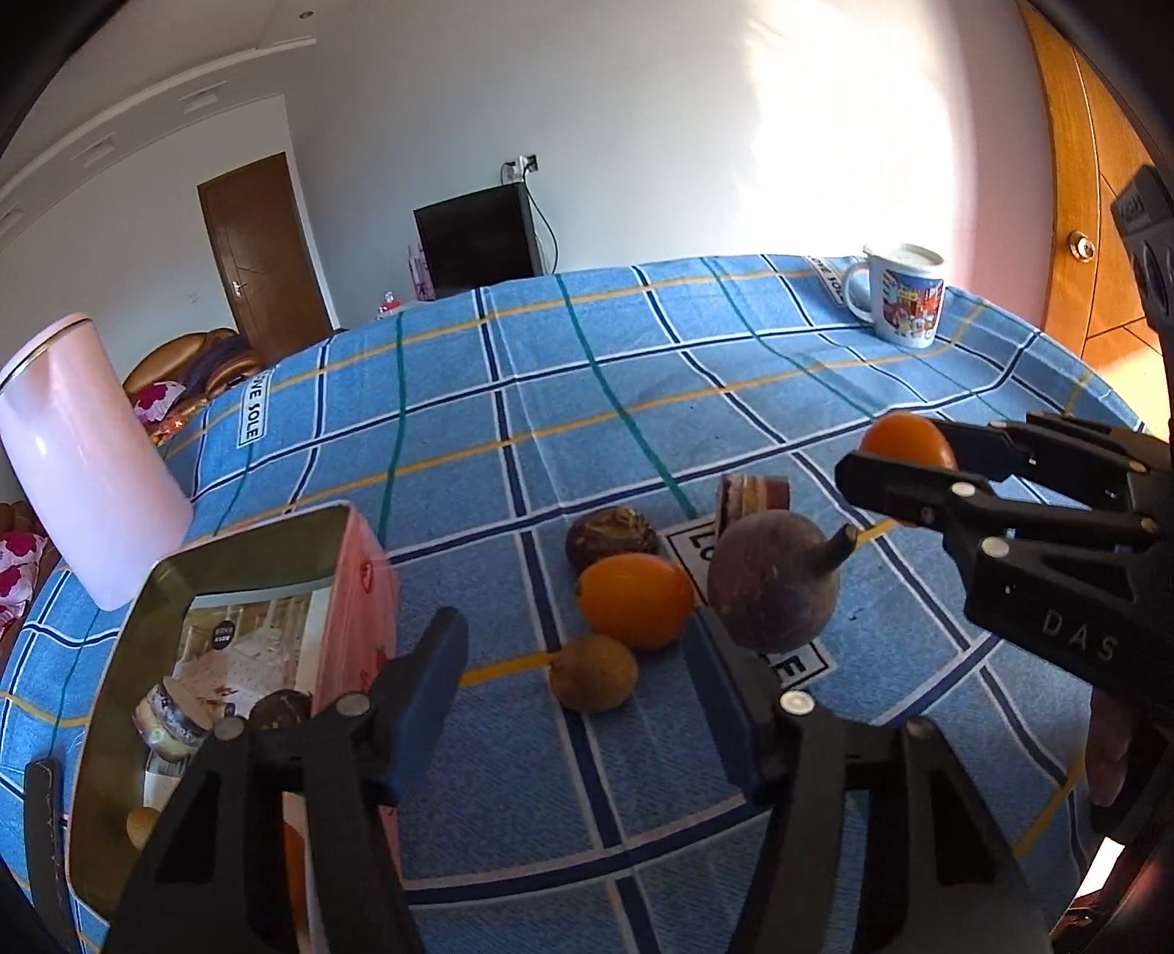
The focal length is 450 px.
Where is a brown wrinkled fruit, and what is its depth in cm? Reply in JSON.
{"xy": [613, 537], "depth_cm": 17.8}
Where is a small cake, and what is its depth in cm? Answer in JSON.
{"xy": [751, 495], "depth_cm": 17.0}
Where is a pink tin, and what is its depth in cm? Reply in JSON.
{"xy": [360, 587], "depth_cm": 15.6}
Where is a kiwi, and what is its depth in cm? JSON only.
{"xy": [593, 672], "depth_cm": 13.3}
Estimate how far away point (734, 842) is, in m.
0.097
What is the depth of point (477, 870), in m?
0.101
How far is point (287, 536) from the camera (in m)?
0.183
